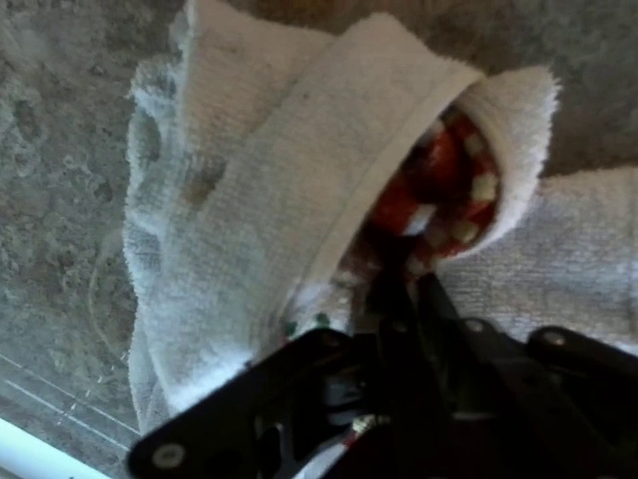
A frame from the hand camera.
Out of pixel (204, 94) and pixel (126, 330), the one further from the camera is pixel (126, 330).
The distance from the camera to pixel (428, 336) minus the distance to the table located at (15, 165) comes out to -80mm.
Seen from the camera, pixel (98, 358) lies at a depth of 255mm.
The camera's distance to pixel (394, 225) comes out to 144mm.
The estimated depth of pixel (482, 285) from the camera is 152mm.
